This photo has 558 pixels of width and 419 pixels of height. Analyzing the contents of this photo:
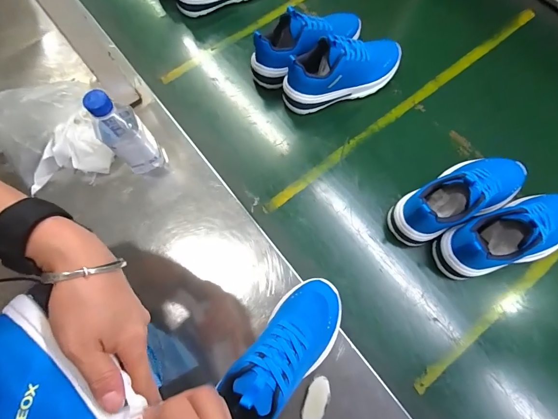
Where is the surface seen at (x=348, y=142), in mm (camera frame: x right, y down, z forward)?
(127, -122, 593)

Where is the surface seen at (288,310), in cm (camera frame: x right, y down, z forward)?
(1.2, 13.2, 42.5)

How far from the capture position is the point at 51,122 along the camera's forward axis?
0.543 metres

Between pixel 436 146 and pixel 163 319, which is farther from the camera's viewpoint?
pixel 436 146

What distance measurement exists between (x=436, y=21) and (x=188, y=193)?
33.15 inches

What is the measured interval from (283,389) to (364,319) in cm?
18.0

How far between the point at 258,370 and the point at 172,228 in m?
0.268

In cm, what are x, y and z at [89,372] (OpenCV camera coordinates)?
(-13.1, 11.3, 22.5)

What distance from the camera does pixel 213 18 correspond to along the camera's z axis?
722 mm

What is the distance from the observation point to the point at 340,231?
0.545 m

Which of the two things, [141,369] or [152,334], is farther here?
[152,334]

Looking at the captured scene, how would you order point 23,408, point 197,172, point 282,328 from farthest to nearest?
point 197,172
point 282,328
point 23,408

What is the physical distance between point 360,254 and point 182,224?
0.970 feet

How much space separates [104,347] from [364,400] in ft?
1.181

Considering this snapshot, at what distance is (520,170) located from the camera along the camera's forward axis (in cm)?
52.2

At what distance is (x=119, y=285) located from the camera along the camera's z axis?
24.9 centimetres

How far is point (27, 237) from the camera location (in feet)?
0.741

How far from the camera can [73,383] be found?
233 millimetres

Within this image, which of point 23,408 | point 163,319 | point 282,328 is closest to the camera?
point 23,408

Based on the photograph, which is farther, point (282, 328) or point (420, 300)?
point (420, 300)

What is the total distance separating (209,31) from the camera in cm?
75.1

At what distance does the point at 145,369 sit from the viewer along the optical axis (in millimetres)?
254

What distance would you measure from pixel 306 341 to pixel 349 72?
44.0 centimetres
